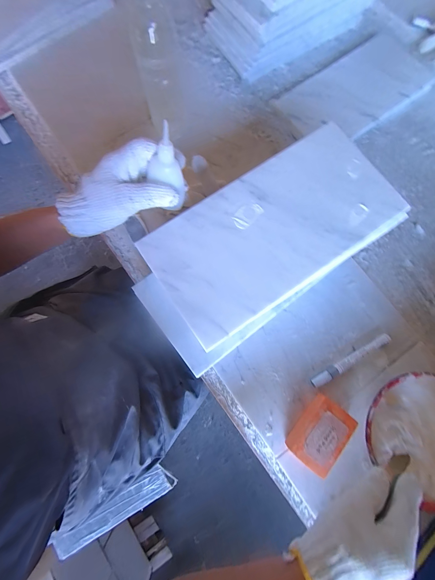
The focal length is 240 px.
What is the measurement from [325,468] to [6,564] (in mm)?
338

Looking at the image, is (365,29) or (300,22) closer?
(300,22)

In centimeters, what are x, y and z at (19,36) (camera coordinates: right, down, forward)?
(-40.8, -52.2, 48.5)

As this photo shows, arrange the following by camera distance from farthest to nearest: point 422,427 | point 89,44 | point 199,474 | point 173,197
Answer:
point 199,474
point 89,44
point 422,427
point 173,197

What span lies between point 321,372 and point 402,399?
107mm

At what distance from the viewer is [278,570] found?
234mm

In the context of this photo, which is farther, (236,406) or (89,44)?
(89,44)

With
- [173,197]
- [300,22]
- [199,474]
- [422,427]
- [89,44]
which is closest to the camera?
[173,197]

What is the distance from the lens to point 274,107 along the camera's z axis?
472 millimetres

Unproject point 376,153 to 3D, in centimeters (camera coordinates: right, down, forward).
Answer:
(31.5, -27.0, 46.6)

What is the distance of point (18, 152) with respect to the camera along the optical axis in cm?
133.3

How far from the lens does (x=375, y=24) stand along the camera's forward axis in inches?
20.47

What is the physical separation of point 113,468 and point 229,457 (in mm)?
922

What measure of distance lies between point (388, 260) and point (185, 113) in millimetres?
451

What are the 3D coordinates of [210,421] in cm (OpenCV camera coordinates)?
(-3.3, 63.5, 113.4)

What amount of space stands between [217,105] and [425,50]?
47.2 centimetres

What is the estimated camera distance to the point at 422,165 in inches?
18.35

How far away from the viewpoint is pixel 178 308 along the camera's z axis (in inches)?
10.52

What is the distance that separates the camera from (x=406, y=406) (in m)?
0.327

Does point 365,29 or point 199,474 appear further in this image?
point 199,474

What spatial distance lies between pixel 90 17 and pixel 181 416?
85.7cm

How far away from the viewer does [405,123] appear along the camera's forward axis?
0.475 metres

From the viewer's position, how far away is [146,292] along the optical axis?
329mm
